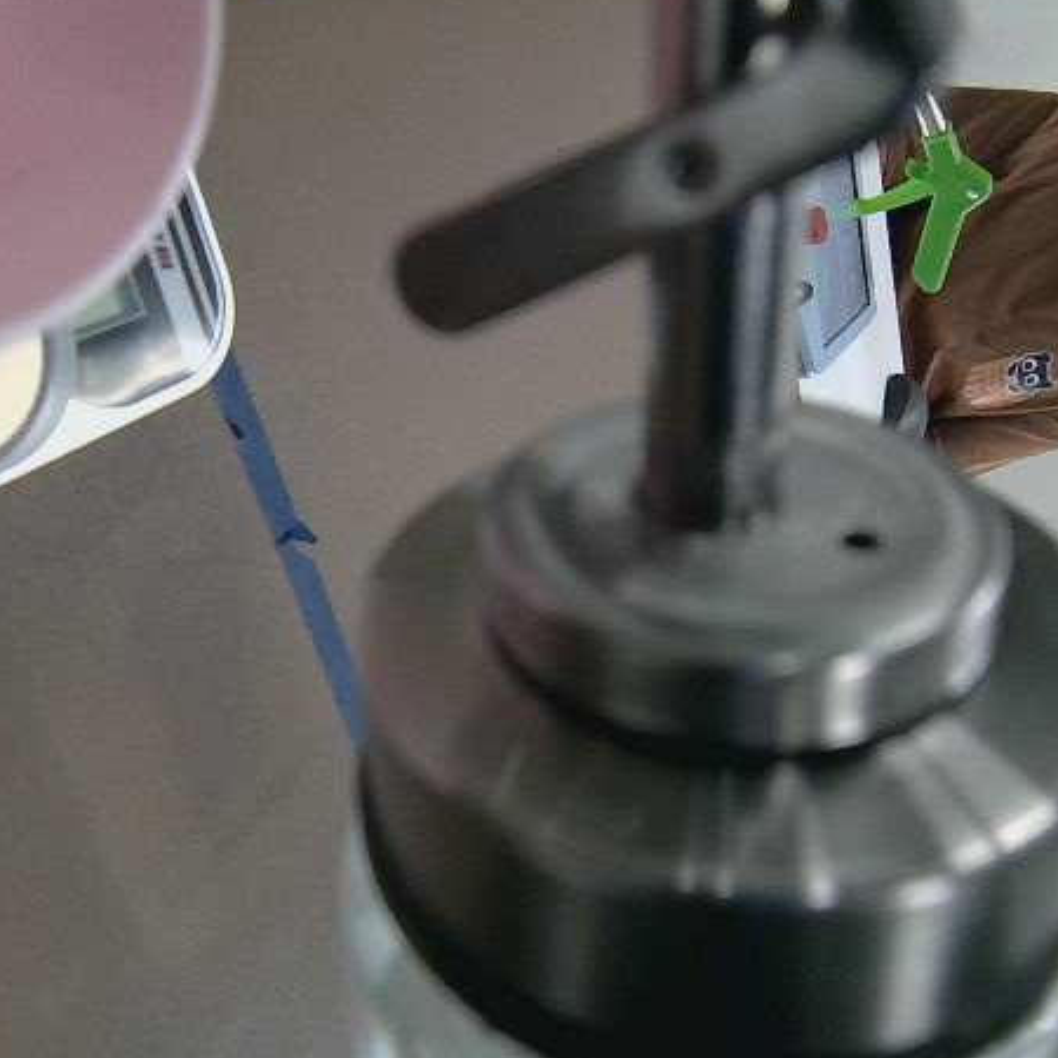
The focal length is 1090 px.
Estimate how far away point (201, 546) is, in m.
0.248
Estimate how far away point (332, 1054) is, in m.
0.288
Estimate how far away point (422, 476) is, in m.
0.320
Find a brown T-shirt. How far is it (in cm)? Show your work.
Position in the image: (1028, 367)
Opposite edges: (1022, 92), (1051, 448)
Size in the image = sqrt((1051 - 1022)^2 + (448 - 92)^2) = 357 px
Real size ≈ 46.0 cm
Distance = focal length * real size / size in the image = 1090 * 46.0 / 357 = 140.4 cm
